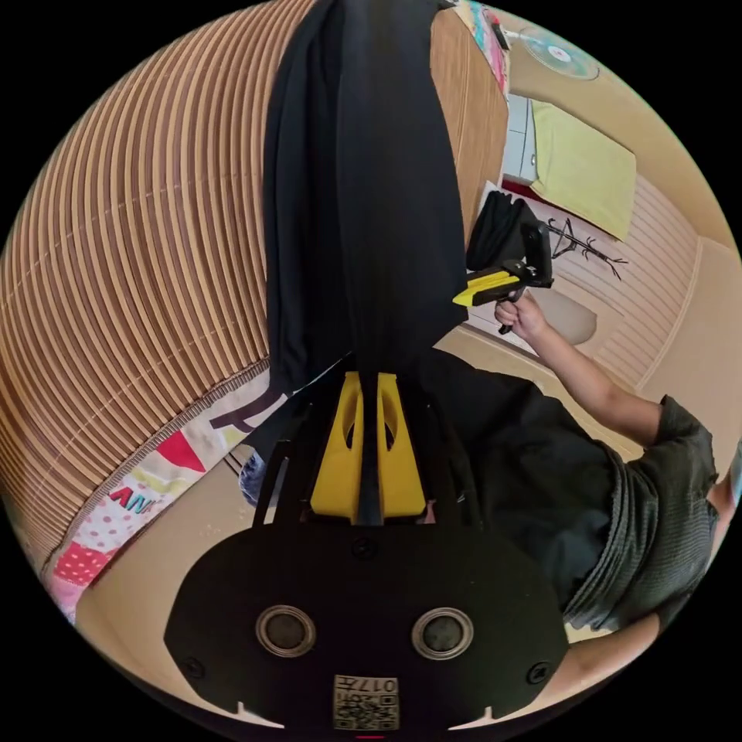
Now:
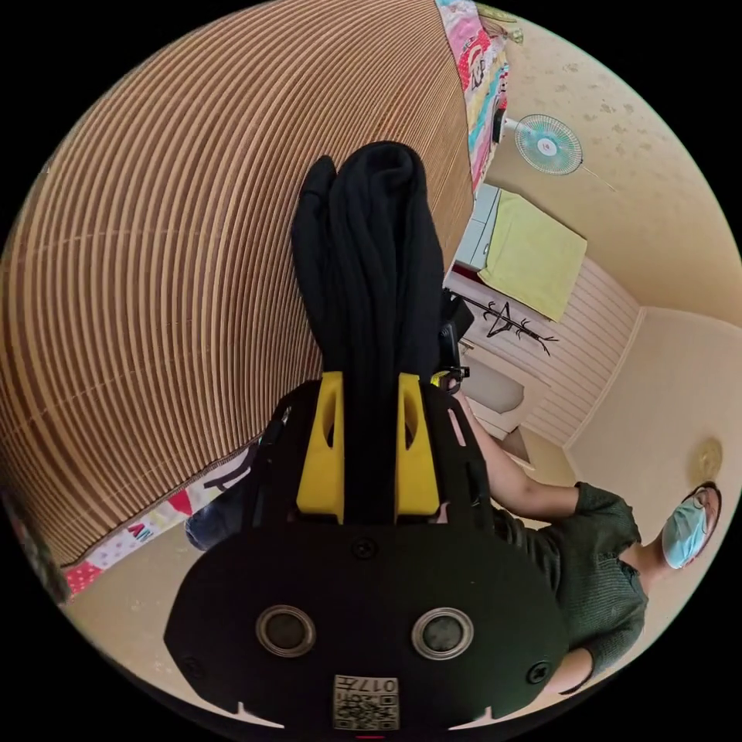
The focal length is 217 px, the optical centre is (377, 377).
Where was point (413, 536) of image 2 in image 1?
on the gripper
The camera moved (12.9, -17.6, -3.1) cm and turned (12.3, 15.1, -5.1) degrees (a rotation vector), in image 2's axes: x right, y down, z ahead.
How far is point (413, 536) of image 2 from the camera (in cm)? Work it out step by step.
Match in image 1: it moves with the camera, so can't triangulate
Estimated depth ≈ 4.8 cm
